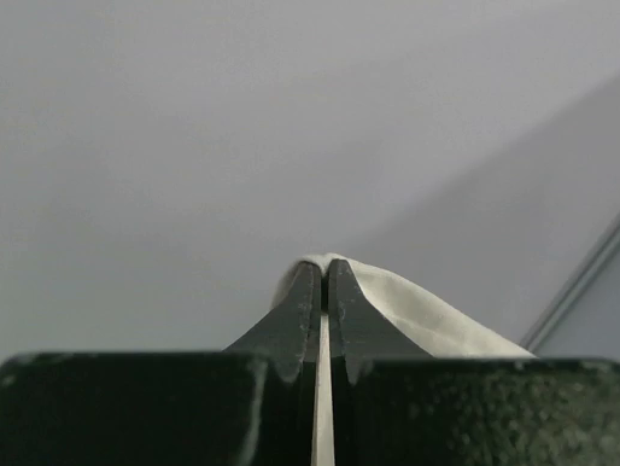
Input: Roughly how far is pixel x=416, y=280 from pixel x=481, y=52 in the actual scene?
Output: 38.3cm
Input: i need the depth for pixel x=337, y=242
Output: 69.1cm
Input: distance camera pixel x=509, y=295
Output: 89.3cm
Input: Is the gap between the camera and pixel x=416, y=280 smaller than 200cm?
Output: Yep
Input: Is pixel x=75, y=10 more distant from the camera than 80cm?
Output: Nope
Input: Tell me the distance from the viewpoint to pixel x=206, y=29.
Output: 46.7cm
